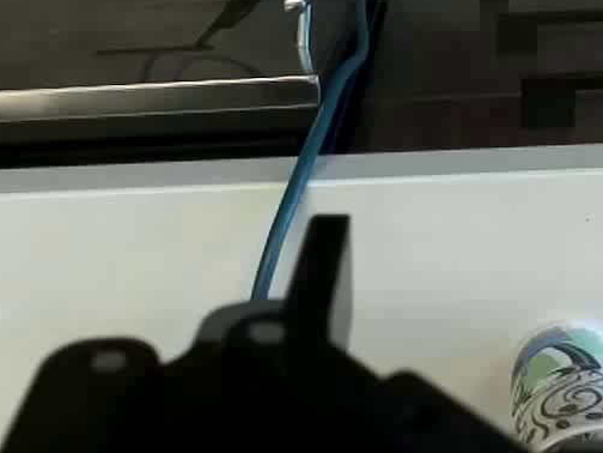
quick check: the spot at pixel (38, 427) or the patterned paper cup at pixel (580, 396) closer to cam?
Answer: the spot at pixel (38, 427)
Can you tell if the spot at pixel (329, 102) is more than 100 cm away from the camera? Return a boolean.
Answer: false
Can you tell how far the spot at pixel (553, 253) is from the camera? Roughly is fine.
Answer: 46 cm
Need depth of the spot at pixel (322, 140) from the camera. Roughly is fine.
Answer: 48 cm
